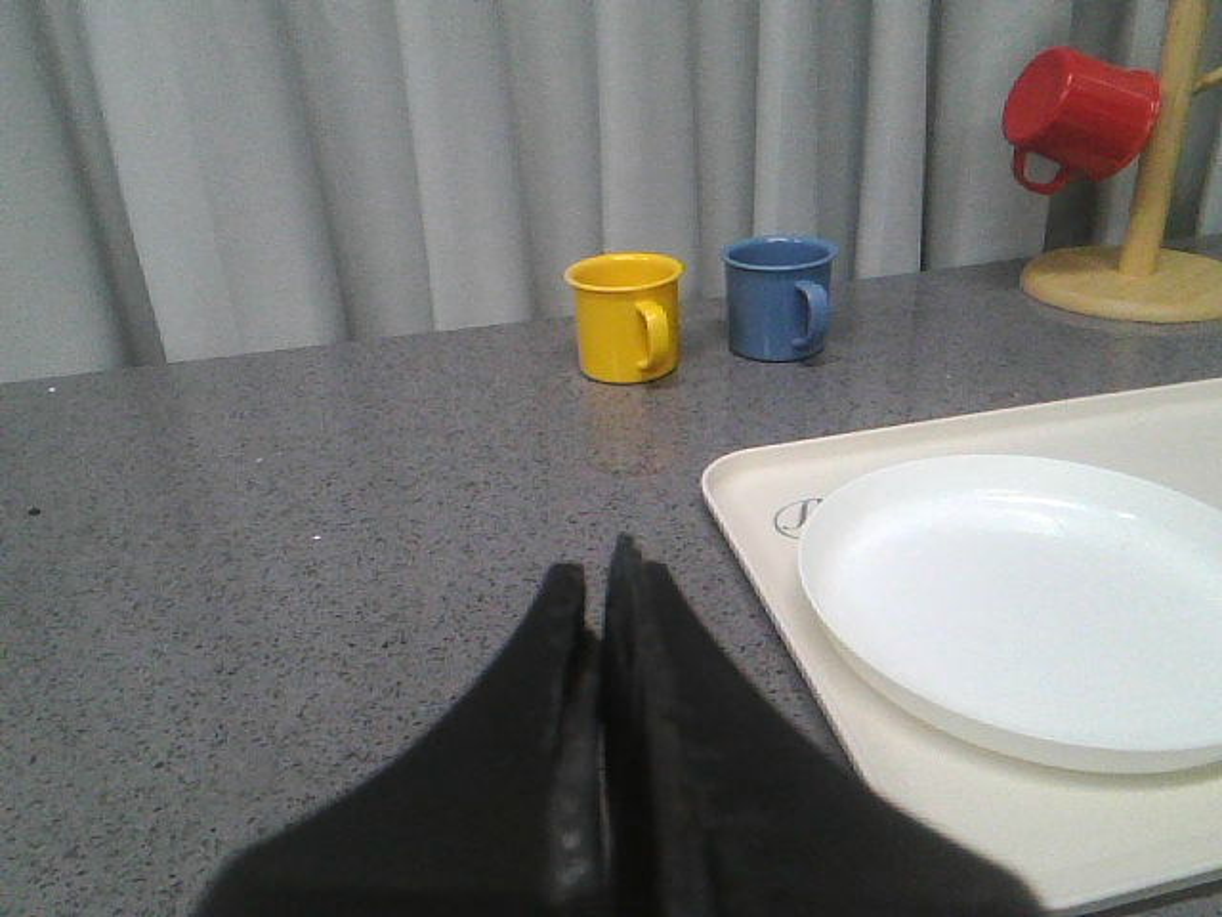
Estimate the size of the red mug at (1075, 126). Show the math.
True size ~ 9.1 cm
Edge pixels: (1007, 106), (1142, 146)
Size in pixels = sqrt((1142 - 1007)**2 + (146 - 106)**2) = 141 px
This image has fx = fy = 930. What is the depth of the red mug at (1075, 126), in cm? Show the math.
Depth = focal length * true size / size in pixels = 930 * 9.1 / 141 = 60.0 cm
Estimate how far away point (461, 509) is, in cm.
48.4
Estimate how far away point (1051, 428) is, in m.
0.516
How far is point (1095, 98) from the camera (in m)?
0.611
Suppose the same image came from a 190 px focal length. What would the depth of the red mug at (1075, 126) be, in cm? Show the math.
Depth = focal length * true size / size in pixels = 190 * 9.1 / 141 = 12.3 cm
